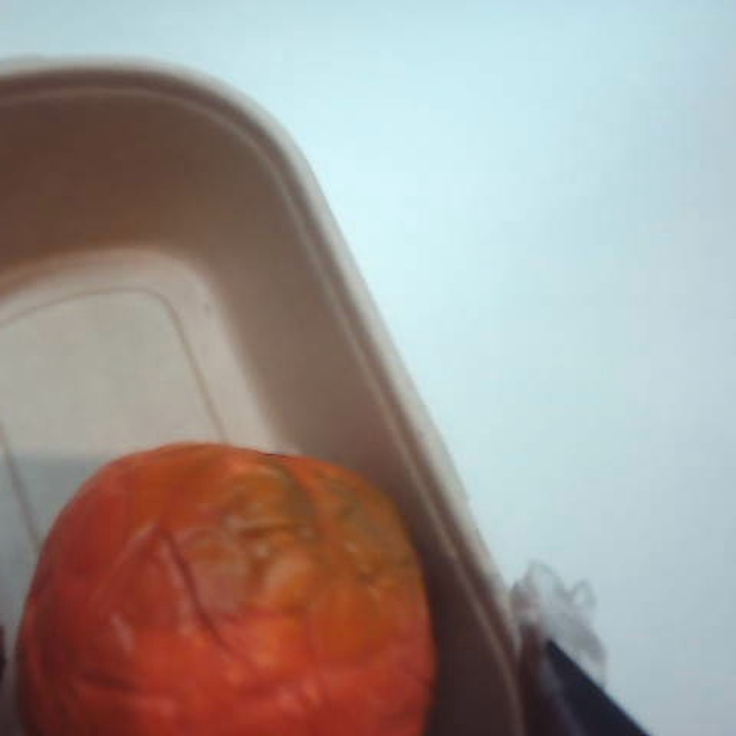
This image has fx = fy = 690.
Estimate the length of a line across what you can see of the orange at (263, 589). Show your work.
Real span ≈ 6.2 cm
Endpoints: (31, 589), (425, 589)
Apparent span = 425 − 31 = 394 px
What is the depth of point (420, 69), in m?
0.239
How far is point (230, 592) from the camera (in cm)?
9.5
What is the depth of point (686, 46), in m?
0.273
